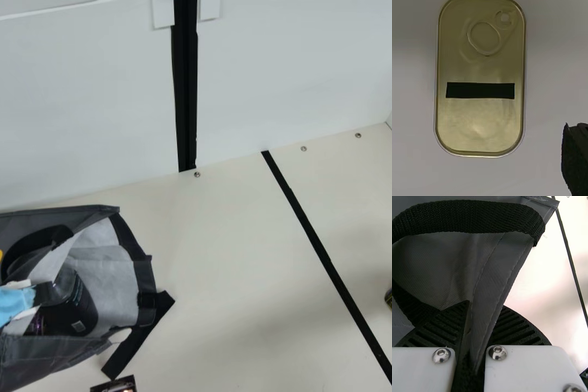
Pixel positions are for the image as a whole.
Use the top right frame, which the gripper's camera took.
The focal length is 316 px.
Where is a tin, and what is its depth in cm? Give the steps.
Pixel: (478, 115)
Endpoints: (436, 74), (524, 77)
Apparent size = √((524 − 436)² + (77 − 74)²) = 88 px
Real size ≈ 5.6 cm
Depth = focal length × real size ÷ apparent size = 316 × 5.6 ÷ 88 = 20.1 cm
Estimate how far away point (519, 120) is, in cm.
19.9
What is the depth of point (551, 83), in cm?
24.5
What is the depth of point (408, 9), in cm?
24.1
